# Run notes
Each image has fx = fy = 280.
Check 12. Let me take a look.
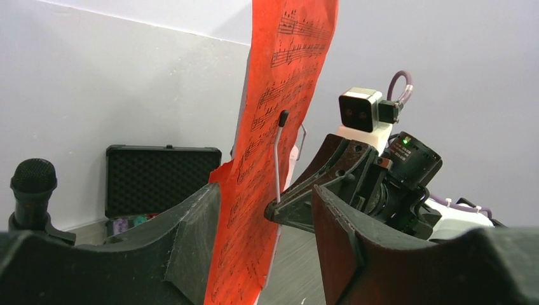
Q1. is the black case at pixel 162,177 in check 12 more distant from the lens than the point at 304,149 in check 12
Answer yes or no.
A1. no

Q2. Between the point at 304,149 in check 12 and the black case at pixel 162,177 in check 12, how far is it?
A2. 54.4cm

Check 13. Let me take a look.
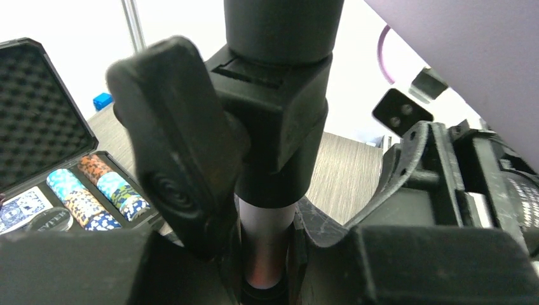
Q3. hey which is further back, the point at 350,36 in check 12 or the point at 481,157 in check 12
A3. the point at 350,36 in check 12

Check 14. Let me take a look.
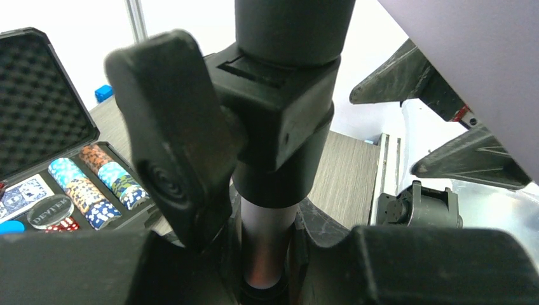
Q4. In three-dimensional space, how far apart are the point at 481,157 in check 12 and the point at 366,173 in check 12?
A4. 66.0cm

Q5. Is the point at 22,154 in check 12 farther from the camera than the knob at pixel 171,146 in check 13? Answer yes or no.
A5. yes

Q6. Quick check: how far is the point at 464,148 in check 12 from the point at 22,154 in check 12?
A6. 112.6cm

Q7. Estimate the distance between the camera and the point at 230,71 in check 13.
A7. 6.1cm

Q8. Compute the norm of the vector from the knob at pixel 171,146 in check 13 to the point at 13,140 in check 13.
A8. 58.0cm

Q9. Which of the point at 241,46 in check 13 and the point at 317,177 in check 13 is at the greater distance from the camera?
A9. the point at 317,177 in check 13

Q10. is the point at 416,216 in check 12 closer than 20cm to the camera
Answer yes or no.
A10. no

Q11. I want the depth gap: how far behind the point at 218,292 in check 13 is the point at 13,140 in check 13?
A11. 38.3cm

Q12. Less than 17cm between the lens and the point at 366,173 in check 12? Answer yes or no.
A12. no

